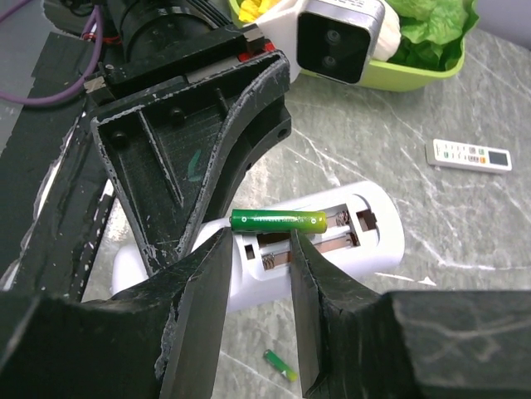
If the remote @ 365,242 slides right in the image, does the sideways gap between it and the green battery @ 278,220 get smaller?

No

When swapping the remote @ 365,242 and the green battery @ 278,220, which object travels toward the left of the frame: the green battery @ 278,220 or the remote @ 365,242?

The remote

